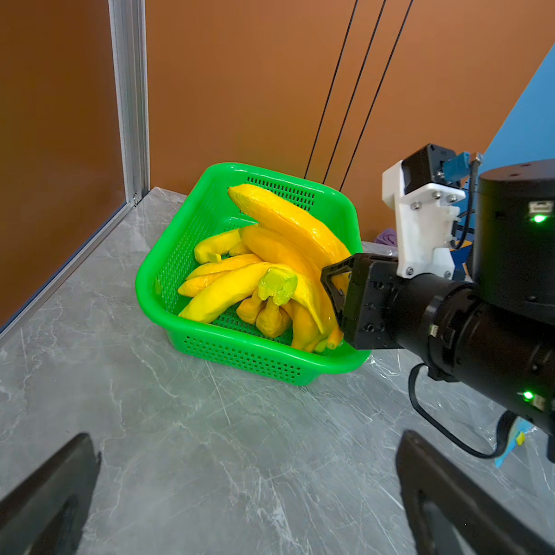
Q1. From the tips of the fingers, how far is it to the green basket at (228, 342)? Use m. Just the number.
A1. 0.199

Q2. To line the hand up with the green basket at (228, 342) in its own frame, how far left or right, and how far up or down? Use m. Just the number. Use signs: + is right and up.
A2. (-0.019, -0.099)

